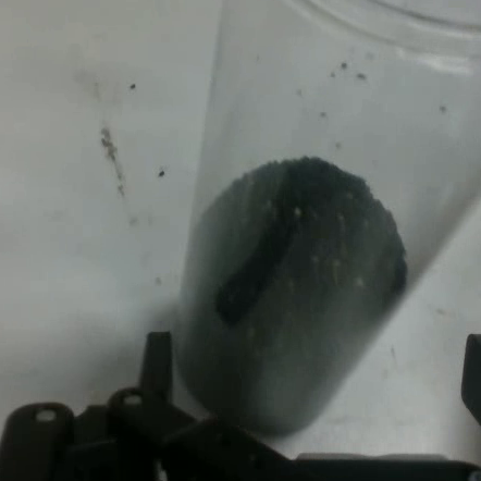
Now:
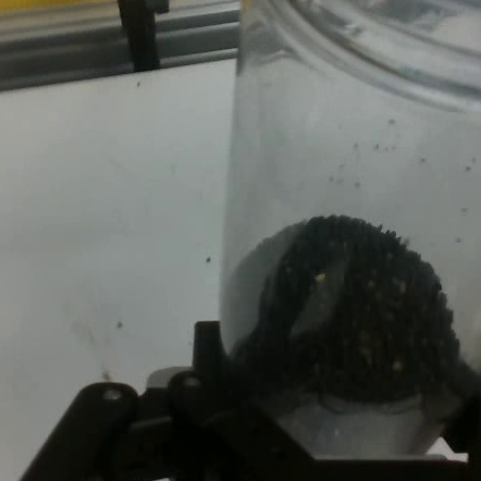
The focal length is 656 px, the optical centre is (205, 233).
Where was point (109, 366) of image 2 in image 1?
[111, 123]
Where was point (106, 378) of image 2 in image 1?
[103, 132]
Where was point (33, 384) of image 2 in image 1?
[15, 115]
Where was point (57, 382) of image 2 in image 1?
[44, 121]
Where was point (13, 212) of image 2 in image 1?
out of view
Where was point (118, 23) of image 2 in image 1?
out of view
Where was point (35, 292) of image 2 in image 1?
[39, 27]
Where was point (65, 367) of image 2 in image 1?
[58, 109]
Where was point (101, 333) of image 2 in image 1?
[108, 88]
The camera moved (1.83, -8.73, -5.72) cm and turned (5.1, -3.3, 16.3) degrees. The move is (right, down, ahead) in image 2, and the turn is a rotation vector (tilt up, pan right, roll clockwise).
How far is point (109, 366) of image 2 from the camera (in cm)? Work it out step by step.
In image 1: (111, 123)
Lens distortion: small
Without the rotation = (111, 123) rotated by (-5.1, 3.3, -16.3) degrees = (131, 207)
Disparity in y = 207 - 366 = -159 px
Pixels from centre = 207 - 233 = -26 px
Depth = (focal length · move down - pixels from centre · move ahead) / disparity = (656 · (-8.73) - (-26) · (-5.72)) / (-159) = (-5726.88 - 148.72) / (-159) = -5875.6 / (-159) = 37.0 cm
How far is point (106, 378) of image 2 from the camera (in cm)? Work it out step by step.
In image 1: (103, 132)
Lens distortion: small
Without the rotation = (103, 132) rotated by (-5.1, 3.3, -16.3) degrees = (126, 218)
Disparity in y = 218 - 378 = -160 px
Pixels from centre = 218 - 233 = -15 px
Depth = (focal length · move down - pixels from centre · move ahead) / disparity = (656 · (-8.73) - (-15) · (-5.72)) / (-160) = (-5726.88 - 85.8) / (-160) = -5812.68 / (-160) = 36.3 cm
